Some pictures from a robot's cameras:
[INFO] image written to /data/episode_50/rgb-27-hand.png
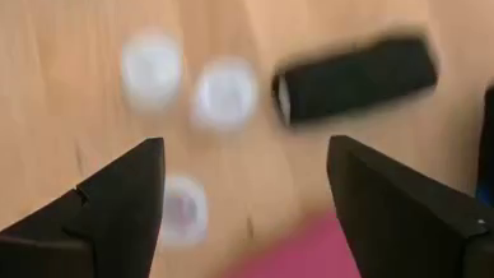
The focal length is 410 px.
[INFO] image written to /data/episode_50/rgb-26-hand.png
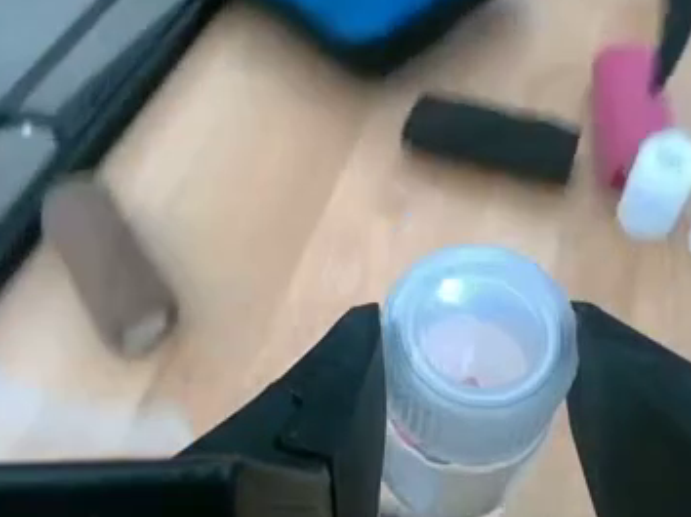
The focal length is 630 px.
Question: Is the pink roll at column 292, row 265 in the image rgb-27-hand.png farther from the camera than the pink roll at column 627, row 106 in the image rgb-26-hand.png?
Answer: no

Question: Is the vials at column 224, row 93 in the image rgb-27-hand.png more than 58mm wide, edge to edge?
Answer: no

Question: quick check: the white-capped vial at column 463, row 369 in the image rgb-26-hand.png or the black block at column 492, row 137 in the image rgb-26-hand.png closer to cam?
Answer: the white-capped vial

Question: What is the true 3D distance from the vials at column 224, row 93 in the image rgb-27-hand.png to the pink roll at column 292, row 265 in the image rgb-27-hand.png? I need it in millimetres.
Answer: about 110mm

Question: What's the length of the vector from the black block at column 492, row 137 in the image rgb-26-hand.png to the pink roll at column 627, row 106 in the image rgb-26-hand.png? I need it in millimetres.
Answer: about 85mm

